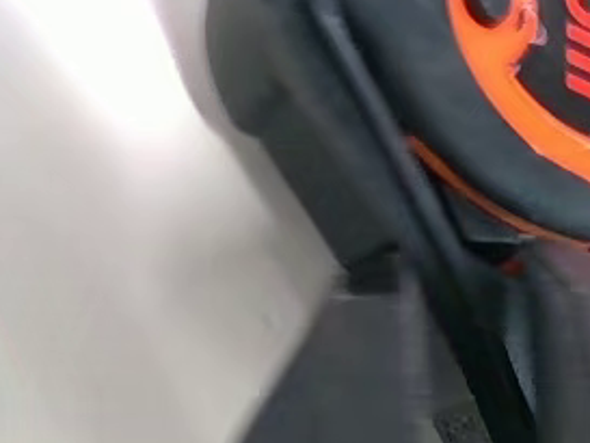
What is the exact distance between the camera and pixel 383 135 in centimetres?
9.9

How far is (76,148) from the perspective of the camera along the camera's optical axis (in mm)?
117

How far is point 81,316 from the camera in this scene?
0.11m

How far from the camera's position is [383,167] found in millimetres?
100

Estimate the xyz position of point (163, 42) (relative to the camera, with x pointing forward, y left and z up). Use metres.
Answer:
(0.126, 0.019, 0.026)

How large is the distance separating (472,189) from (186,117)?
0.144 ft

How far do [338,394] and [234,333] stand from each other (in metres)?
0.05

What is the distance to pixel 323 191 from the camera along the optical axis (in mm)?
110

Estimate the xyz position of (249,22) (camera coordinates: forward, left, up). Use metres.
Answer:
(0.104, 0.005, 0.024)

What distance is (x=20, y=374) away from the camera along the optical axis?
0.11m

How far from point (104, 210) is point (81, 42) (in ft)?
0.08

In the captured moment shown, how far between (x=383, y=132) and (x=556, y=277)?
0.085ft

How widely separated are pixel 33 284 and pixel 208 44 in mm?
41

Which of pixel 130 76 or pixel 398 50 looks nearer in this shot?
pixel 398 50

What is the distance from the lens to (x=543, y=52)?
0.10 meters

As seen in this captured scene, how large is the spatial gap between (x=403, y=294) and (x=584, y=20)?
0.157 ft

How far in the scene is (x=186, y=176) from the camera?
121 millimetres

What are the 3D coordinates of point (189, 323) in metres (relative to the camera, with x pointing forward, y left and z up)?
(0.116, 0.014, -0.014)

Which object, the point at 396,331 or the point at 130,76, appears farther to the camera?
the point at 130,76

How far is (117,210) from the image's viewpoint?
11.7cm

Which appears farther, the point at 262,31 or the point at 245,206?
the point at 245,206
